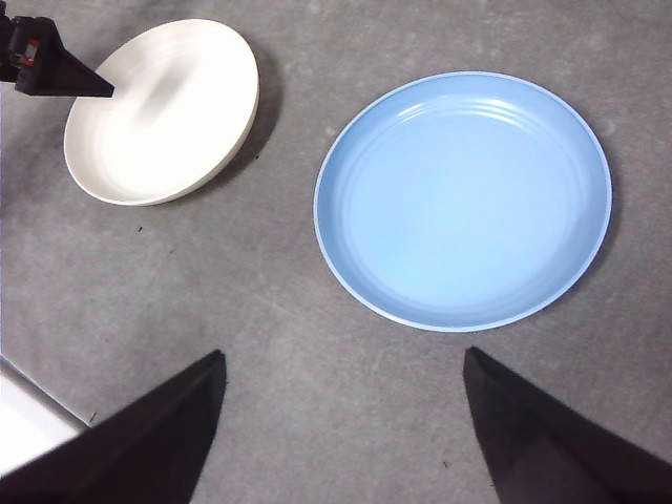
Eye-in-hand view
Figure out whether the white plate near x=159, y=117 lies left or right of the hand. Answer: With respect to the fingers, the white plate near x=159, y=117 is located on the left.
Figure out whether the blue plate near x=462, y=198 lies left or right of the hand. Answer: With respect to the fingers, the blue plate near x=462, y=198 is located on the right.
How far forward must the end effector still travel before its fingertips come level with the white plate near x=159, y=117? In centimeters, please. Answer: To be level with the white plate near x=159, y=117, the gripper must still advance 37.2 centimeters.
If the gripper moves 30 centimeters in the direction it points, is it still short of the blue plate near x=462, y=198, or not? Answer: No.
